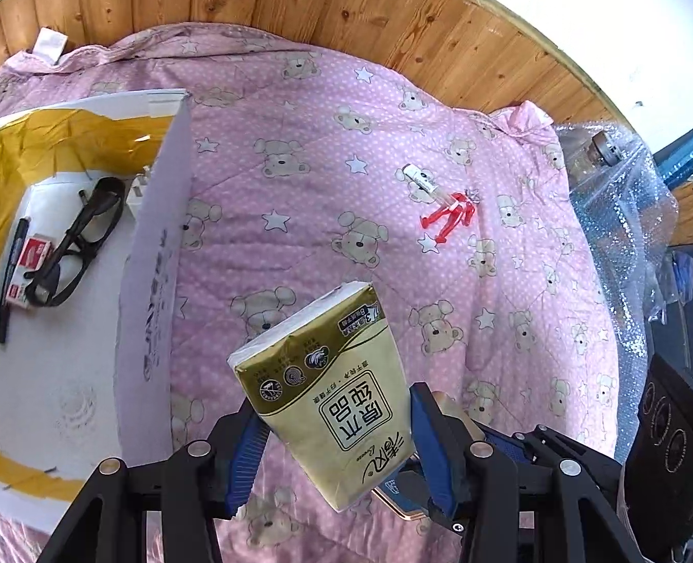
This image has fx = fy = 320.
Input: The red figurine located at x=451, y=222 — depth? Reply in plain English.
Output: Roughly 39.0 centimetres from the viewpoint.
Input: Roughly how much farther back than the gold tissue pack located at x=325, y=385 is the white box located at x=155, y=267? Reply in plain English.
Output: Close to 8.7 centimetres.
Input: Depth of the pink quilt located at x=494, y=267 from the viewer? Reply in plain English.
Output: Roughly 39.1 centimetres from the viewpoint.
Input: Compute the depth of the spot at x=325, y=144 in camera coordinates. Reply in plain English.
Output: It's about 36.3 centimetres away.
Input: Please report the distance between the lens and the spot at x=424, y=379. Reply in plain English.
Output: Roughly 30.8 centimetres.
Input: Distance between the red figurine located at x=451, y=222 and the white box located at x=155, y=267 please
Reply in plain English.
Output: I'd say 34.2 centimetres.
